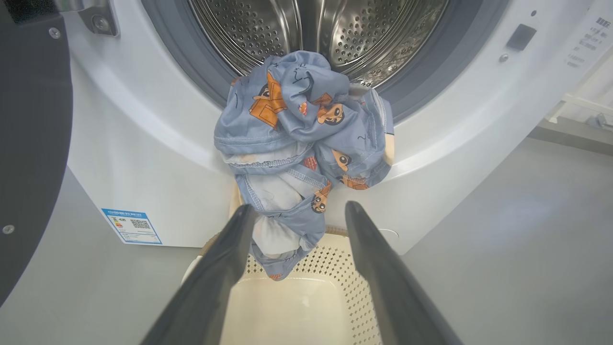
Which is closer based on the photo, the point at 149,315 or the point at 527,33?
the point at 527,33

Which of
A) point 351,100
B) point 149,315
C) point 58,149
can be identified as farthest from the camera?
point 149,315

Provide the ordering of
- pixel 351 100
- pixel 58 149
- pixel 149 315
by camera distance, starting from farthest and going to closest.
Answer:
pixel 149 315 > pixel 351 100 > pixel 58 149

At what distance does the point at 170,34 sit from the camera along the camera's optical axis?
0.20 meters

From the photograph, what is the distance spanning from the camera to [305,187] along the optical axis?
0.894ft

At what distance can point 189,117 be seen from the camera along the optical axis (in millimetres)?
261

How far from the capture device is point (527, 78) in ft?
0.77

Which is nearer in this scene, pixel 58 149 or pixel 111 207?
pixel 58 149

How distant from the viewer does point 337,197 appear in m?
0.35

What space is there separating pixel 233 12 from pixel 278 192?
1.262ft

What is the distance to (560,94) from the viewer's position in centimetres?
24.3

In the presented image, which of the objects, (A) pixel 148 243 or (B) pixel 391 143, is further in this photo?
(A) pixel 148 243

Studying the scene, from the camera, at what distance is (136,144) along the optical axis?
264mm

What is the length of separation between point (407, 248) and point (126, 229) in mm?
537

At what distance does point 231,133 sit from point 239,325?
1.128 feet

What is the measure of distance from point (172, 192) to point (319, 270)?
0.982 feet

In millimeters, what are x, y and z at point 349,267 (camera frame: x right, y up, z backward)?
(81, -185, -434)

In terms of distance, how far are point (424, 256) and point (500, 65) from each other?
0.44 meters

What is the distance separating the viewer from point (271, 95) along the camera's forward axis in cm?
22.1

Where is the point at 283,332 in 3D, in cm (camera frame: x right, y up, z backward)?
(-3.7, -28.1, -39.4)

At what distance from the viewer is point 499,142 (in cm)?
28.8

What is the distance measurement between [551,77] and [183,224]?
0.52 m

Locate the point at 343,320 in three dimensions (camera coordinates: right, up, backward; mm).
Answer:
(68, -276, -421)
